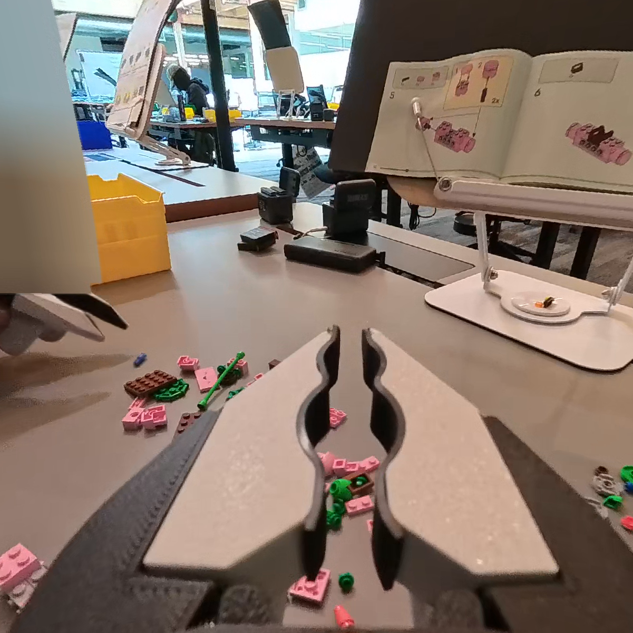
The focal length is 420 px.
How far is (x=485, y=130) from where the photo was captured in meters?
0.373

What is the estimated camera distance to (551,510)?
66 millimetres

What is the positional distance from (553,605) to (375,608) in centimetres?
16.6

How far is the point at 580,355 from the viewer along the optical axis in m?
0.375

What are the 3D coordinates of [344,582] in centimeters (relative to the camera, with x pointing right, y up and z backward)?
(1.4, -13.2, -19.4)

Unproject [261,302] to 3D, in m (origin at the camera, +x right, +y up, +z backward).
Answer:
(-0.062, 0.012, -0.520)

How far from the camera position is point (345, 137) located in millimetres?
461

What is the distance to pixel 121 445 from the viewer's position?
0.302m

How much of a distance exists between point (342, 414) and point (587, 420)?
186 millimetres

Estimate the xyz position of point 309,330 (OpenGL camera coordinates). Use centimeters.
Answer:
(-0.5, -1.8, -45.2)

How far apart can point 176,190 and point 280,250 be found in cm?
45.3

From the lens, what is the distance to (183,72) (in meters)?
5.023

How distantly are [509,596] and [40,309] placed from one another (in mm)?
384

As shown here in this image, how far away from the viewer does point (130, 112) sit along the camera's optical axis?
1.293 metres

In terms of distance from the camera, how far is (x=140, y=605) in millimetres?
57

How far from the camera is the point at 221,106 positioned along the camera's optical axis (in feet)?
5.642
